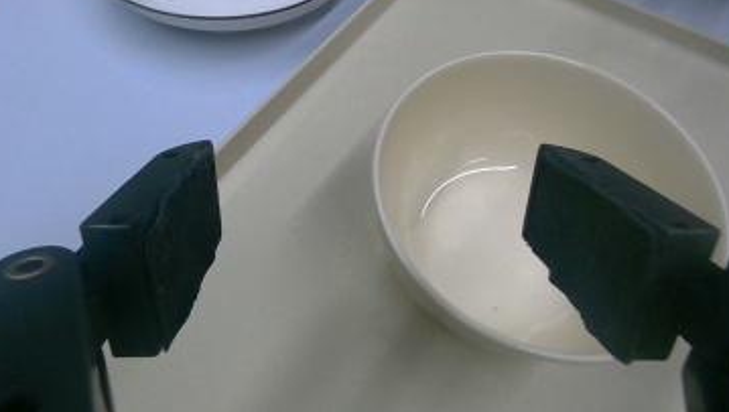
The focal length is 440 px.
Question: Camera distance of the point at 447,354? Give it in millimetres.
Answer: 192 mm

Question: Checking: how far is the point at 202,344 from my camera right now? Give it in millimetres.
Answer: 186 mm

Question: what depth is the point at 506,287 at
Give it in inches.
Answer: 8.1 in

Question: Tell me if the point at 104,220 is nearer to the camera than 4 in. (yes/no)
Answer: Yes

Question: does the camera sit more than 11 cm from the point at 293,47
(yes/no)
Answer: Yes

